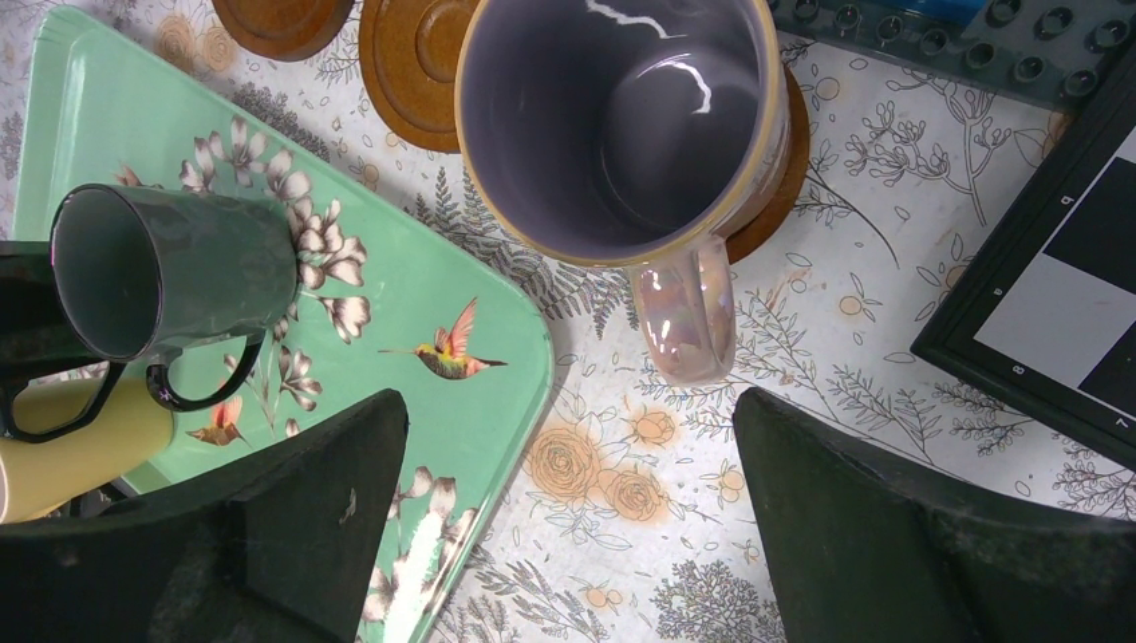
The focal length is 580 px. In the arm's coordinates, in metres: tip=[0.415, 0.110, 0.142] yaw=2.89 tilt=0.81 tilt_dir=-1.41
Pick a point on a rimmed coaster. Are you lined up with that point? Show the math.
Rimmed coaster: pixel (273, 40)
Going straight down, the gripper lands at: (686, 326)
Gap right in the image ≈ -0.240 m
Gap up in the image ≈ 0.156 m
Image right, in the arm's axes = (cos(yaw), sin(yaw)) = (cos(2.89), sin(2.89)) = (-0.969, 0.249)
Image up, in the arm's axes = (-sin(yaw), cos(yaw)) = (-0.249, -0.969)
Move = gap right × image right + gap up × image up = -0.240 × (-0.969, 0.249) + 0.156 × (-0.249, -0.969) = (0.194, -0.211) m
New position = tip + move = (0.415, 0.110) + (0.194, -0.211) = (0.609, -0.101) m
Distance to move = √(0.194² + (-0.211)²) = 0.287 m
Lined up (within 0.02 m)? 0.287 ≥ 0.02, so no
